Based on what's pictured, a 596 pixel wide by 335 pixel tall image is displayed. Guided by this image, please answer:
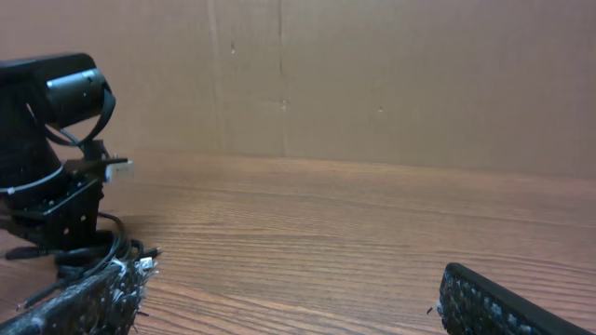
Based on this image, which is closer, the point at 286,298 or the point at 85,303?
the point at 85,303

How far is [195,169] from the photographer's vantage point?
0.612 metres

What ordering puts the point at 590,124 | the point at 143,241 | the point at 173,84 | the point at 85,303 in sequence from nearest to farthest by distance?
the point at 85,303 → the point at 143,241 → the point at 590,124 → the point at 173,84

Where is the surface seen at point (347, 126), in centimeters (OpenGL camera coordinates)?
(10.5, 8.0, -60.4)

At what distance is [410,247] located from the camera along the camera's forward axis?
0.384 meters

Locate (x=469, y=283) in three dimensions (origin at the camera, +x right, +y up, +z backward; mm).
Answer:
(47, -32, -81)

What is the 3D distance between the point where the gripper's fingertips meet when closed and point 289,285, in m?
0.257

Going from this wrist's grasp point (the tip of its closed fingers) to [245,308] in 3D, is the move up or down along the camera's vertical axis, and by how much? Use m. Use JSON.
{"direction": "down", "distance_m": 0.110}

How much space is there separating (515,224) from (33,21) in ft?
3.313

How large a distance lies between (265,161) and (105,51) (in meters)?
0.429

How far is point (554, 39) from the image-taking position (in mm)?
477

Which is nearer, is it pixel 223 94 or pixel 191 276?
pixel 191 276

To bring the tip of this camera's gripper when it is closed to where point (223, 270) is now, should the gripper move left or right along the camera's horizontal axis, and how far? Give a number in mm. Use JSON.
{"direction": "left", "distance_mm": 85}

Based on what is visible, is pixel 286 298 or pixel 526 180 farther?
pixel 526 180

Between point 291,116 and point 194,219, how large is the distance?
28.6cm

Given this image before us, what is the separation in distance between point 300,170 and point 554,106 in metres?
0.455

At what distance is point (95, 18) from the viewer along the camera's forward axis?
633mm

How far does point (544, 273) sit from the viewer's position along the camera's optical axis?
0.338m

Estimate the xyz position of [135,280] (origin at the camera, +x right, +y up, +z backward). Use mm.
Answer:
(-48, -35, -90)

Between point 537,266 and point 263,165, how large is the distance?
45.9 cm

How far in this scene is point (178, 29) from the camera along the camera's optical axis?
604 mm

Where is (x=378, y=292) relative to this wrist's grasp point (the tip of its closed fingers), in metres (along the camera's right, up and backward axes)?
(0.089, -0.100, -0.226)

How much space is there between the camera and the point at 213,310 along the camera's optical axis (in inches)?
12.00

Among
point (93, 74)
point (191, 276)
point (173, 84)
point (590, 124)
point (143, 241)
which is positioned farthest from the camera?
point (173, 84)

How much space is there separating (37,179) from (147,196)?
0.794ft

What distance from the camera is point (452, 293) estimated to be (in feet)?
0.294

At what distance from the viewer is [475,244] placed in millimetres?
385
